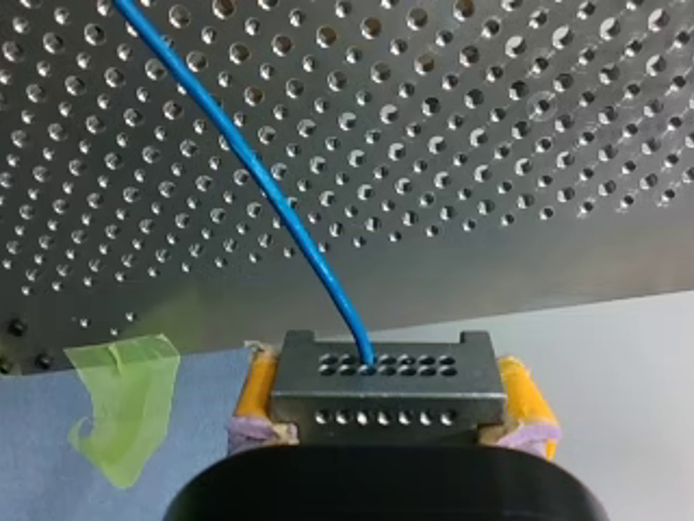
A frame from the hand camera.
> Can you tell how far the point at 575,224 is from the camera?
About 32.6 centimeters
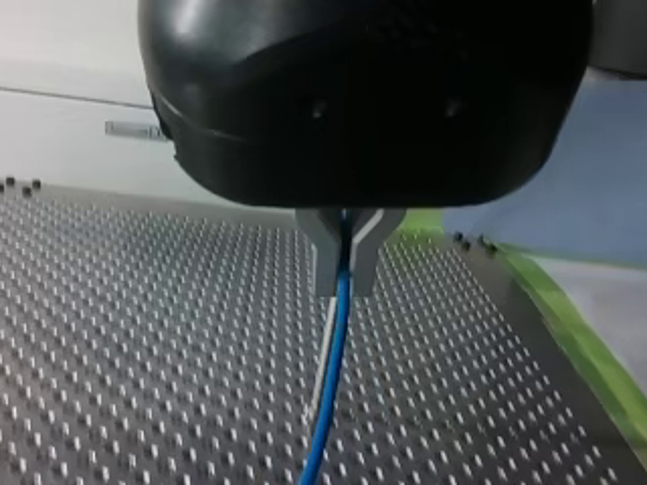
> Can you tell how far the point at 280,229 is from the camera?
About 67.6 centimeters
